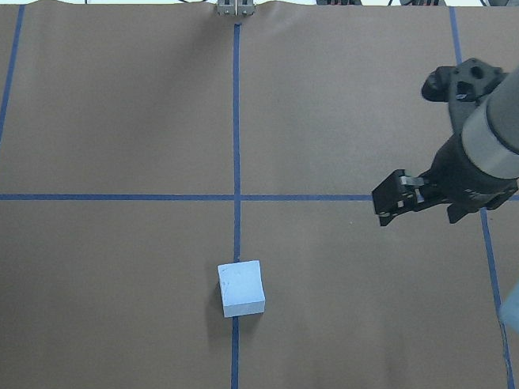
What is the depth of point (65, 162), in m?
0.93
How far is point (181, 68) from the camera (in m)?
0.99
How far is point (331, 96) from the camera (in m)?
0.98
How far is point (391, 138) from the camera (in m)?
0.94
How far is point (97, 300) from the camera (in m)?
0.83
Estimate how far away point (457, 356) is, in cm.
81.3
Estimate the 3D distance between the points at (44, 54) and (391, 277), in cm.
71.6
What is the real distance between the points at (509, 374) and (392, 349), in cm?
16.9
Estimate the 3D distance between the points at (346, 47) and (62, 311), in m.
0.68
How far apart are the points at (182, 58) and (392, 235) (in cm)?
49.0
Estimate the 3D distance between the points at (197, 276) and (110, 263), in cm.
13.7
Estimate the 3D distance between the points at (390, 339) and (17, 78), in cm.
77.6
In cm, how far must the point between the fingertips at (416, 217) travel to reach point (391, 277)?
18.8
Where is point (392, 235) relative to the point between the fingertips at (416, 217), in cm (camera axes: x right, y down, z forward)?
2.1, 1.2, 19.6
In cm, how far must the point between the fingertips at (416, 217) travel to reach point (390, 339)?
21.8
